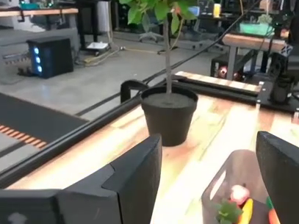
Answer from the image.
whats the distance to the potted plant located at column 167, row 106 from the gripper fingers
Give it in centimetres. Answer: about 36.4 cm
